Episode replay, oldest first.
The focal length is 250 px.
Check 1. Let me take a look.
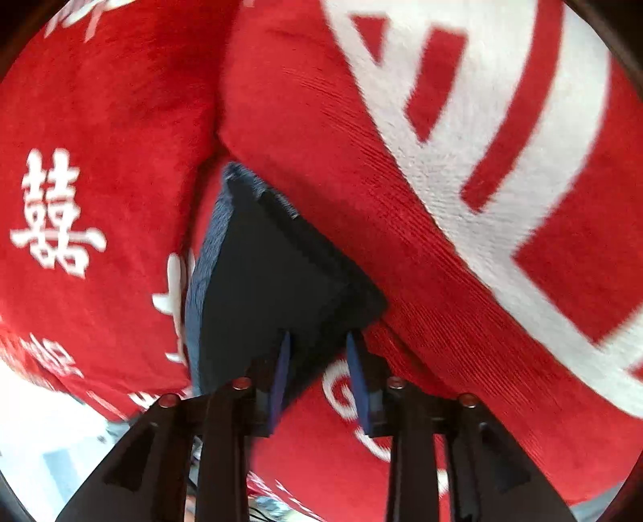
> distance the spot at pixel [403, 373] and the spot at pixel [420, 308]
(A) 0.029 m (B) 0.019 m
A
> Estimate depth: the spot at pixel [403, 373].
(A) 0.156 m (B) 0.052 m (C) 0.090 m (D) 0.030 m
C
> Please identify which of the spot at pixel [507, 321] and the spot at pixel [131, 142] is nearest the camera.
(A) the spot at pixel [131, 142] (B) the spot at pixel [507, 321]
B
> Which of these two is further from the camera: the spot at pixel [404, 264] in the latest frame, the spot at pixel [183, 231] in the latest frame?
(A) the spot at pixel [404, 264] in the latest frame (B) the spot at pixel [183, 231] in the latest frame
B
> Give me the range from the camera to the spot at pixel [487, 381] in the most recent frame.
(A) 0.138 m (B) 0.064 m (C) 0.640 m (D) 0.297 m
B
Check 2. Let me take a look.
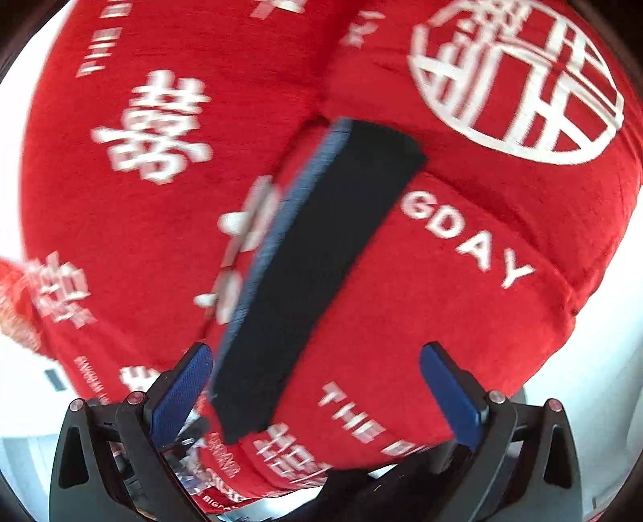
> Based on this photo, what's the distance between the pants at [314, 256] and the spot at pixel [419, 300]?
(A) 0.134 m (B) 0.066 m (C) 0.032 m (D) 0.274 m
A
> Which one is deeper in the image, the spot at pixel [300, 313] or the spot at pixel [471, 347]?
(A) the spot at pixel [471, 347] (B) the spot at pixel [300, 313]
B
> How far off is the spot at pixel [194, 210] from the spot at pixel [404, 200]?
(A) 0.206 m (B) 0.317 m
B
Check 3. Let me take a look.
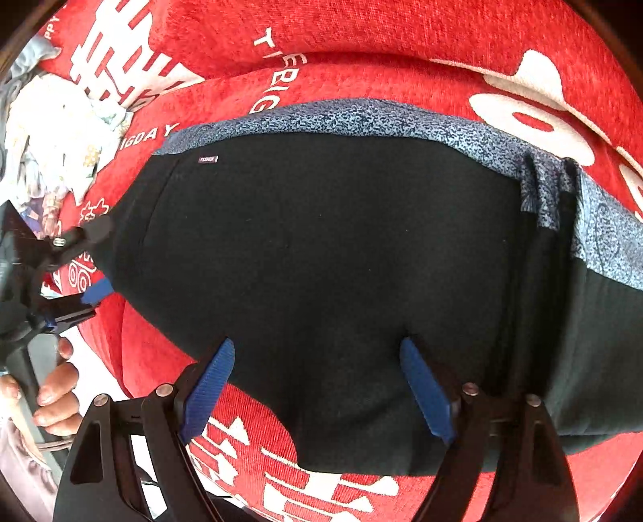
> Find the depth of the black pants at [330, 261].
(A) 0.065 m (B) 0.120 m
B
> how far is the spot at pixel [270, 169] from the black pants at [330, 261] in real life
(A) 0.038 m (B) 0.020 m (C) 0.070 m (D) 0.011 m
C
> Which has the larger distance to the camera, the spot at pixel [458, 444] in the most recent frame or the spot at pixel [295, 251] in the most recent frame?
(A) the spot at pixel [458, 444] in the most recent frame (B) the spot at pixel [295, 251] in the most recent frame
B
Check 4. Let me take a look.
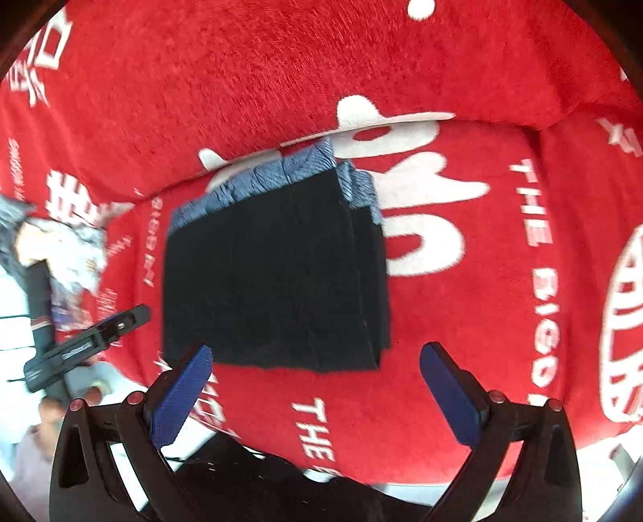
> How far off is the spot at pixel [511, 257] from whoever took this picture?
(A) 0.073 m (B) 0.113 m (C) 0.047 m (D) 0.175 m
D
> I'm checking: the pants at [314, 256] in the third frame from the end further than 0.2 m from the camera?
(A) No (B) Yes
B
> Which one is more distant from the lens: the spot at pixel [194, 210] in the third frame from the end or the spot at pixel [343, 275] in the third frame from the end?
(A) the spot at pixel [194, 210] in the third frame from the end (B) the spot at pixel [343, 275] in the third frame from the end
A
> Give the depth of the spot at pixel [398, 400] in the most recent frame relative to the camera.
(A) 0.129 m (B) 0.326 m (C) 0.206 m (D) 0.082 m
C
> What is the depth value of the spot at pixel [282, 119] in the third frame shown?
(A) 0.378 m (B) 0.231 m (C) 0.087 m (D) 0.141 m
D
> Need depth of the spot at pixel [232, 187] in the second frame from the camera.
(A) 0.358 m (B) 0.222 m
A
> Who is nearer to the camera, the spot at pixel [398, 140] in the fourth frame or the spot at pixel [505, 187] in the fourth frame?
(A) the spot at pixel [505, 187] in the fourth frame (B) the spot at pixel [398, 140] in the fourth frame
A
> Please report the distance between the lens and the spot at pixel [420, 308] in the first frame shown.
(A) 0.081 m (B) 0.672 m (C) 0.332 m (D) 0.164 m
A
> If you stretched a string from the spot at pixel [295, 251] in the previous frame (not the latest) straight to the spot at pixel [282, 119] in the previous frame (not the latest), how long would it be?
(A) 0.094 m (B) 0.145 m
A
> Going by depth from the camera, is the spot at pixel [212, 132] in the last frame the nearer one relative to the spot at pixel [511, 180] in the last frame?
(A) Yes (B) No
B
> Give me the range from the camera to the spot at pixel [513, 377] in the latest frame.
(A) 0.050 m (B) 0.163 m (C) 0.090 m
B
